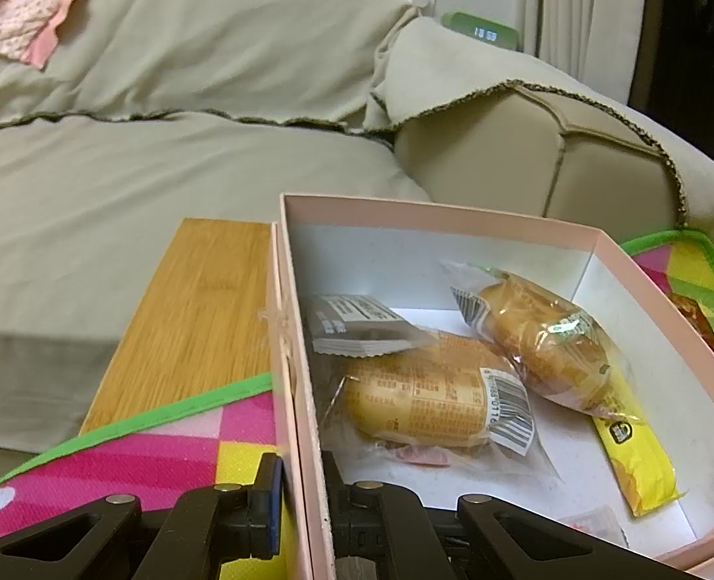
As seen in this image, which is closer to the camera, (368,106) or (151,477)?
(151,477)

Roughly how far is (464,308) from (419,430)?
79mm

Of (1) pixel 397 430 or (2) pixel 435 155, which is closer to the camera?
(1) pixel 397 430

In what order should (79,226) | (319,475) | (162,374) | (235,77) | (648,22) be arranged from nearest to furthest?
1. (319,475)
2. (162,374)
3. (79,226)
4. (648,22)
5. (235,77)

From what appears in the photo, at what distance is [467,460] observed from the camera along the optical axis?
0.597 feet

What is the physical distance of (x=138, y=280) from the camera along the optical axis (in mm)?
406

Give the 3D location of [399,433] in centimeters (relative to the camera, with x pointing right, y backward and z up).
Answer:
(1.6, -17.5, -5.2)

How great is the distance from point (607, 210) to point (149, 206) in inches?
17.93

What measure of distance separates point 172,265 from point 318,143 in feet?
1.691

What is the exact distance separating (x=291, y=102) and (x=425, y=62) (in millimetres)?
303

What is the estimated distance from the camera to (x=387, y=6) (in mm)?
810

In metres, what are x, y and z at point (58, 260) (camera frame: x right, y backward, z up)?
(-0.283, -0.410, 0.035)

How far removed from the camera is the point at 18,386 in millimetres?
374

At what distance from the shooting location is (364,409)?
17.5 cm

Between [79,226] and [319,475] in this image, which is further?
[79,226]

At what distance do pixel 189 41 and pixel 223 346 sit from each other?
29.87 inches

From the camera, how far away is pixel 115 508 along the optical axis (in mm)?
75

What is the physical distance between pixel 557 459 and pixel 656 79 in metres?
0.747

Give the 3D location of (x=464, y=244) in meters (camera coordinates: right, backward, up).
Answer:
(0.056, -0.251, 0.024)

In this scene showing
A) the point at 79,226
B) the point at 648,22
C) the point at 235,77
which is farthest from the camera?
the point at 235,77

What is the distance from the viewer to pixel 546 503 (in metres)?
0.175

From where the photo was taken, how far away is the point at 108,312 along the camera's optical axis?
0.376 metres

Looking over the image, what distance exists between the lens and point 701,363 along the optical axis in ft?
0.599
